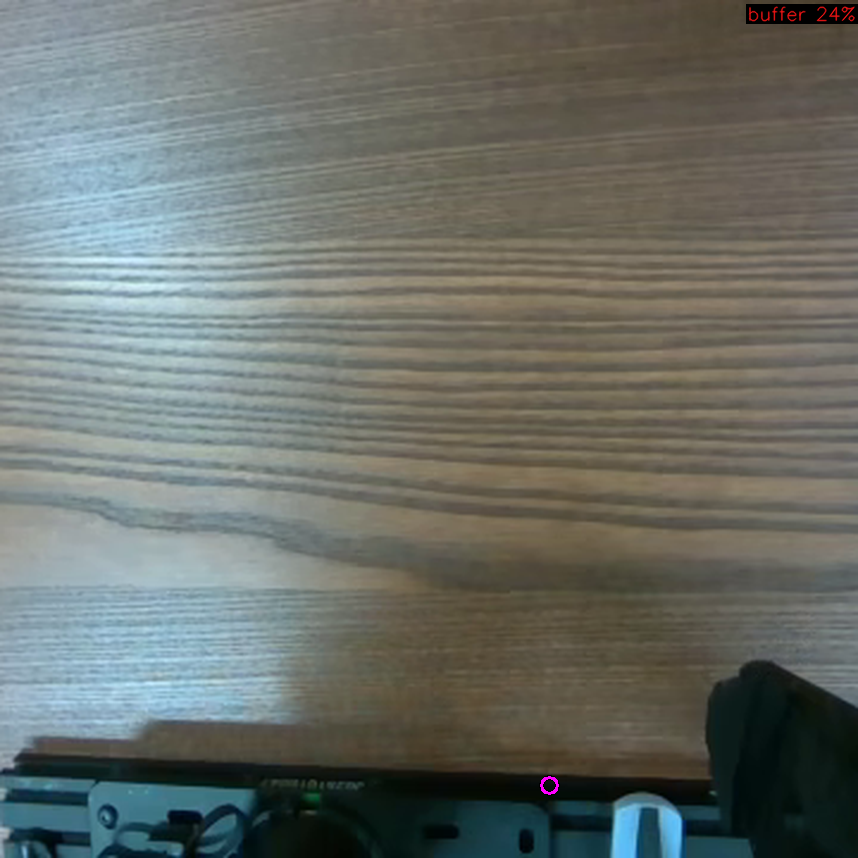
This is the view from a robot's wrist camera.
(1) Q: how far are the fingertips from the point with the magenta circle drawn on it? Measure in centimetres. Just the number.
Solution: 27.3
